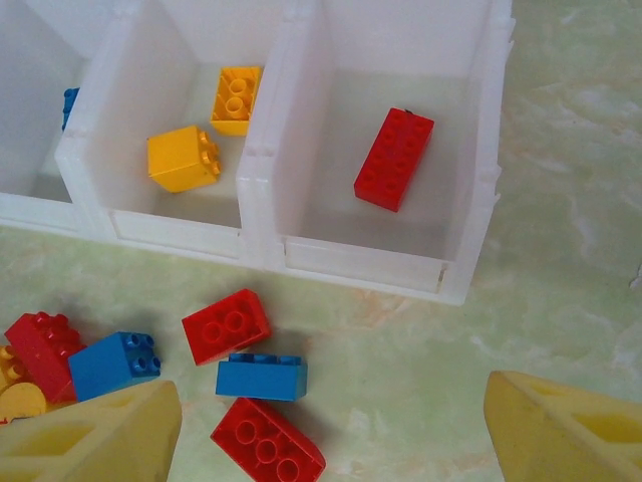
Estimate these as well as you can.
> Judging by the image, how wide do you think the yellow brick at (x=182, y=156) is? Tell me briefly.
Just about 51 mm.
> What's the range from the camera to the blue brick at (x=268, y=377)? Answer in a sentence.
The blue brick at (x=268, y=377) sits about 225 mm away.
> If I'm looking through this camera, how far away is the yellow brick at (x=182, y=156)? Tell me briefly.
272 mm from the camera.
